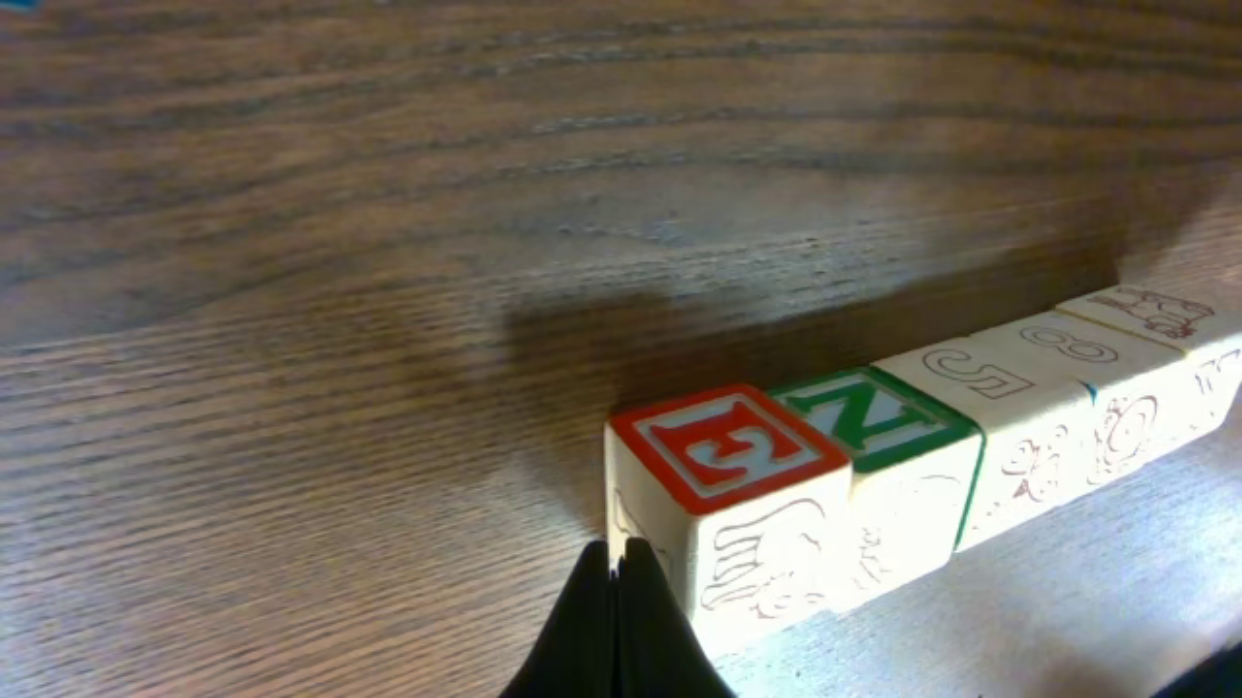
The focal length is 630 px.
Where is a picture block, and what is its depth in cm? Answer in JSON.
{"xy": [913, 443], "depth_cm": 10.7}
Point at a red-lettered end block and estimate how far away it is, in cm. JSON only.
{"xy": [722, 444], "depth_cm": 10.2}
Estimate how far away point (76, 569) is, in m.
0.082
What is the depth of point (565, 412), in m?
0.106
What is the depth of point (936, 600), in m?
0.190
